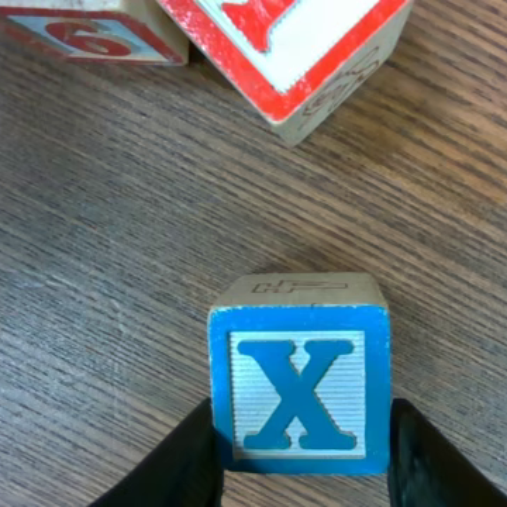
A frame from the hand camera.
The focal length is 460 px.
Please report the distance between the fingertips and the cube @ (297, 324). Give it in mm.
29 mm
